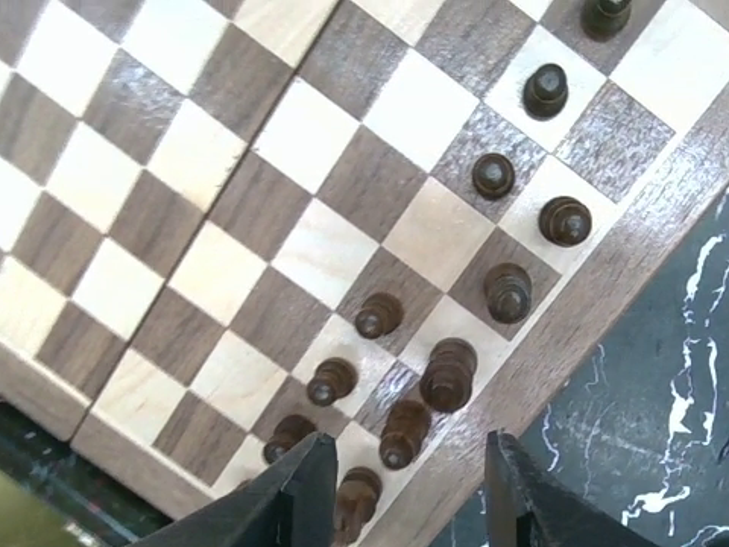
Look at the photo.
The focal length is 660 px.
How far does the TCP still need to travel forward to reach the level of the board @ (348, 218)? The forward offset of the board @ (348, 218) from the gripper's fingertips along the tool axis is 0.114 m.
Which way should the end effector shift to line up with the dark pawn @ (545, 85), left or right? The lateral correction needed for the dark pawn @ (545, 85) is to the right.
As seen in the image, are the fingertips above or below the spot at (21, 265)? The fingertips appear below the spot at (21, 265) in the image.
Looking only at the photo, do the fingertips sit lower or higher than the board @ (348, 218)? The fingertips are lower in the photo.
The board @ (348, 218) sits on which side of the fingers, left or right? Aligning the TCP with the board @ (348, 218) requires a shift to the left.
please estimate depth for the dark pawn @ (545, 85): Along the camera's viewing axis, the dark pawn @ (545, 85) is 0.198 m out.
